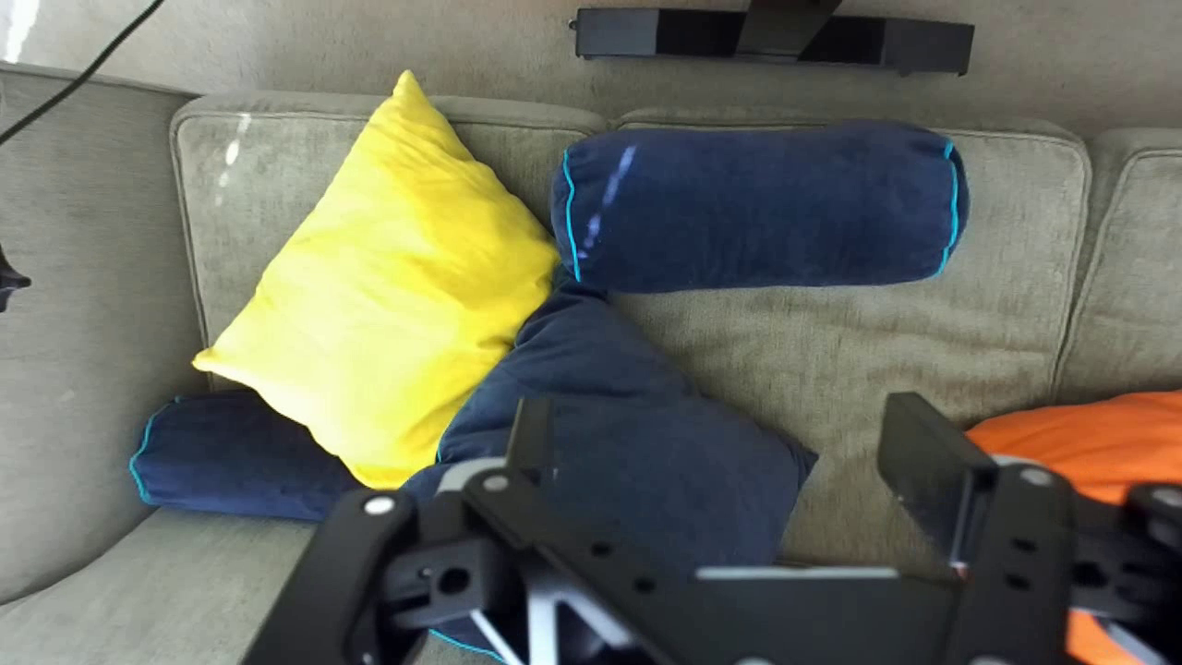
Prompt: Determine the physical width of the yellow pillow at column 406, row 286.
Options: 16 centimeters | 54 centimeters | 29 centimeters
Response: 29 centimeters

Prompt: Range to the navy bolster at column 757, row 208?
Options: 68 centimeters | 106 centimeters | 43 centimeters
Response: 68 centimeters

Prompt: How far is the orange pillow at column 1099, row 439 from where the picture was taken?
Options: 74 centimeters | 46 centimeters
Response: 74 centimeters

